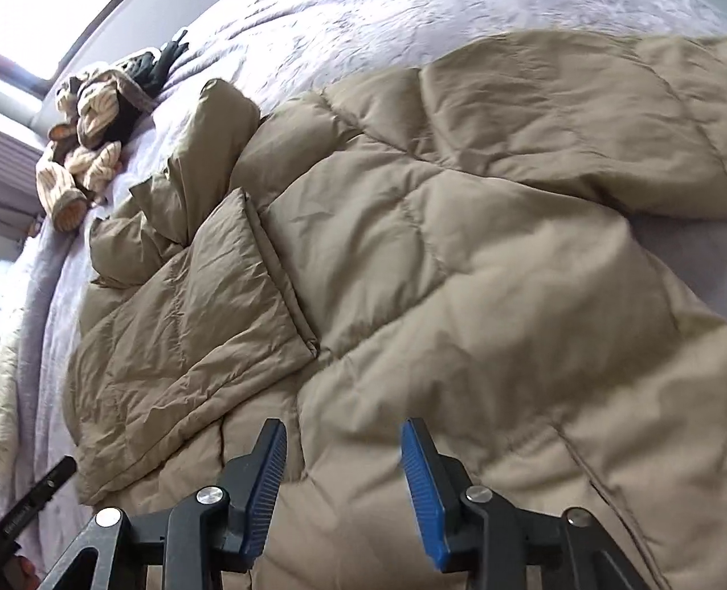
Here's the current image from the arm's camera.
How long would a straight line from point (x=278, y=527) to point (x=368, y=472) be? Give it in inches. -> about 2.4 inches
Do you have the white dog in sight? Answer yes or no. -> no
Report the depth value at point (x=577, y=261). Give it in inches. -> about 5.0 inches
Estimate the distance between the camera and the jacket seen at (x=465, y=293). Give it in inches. -> about 5.8 inches
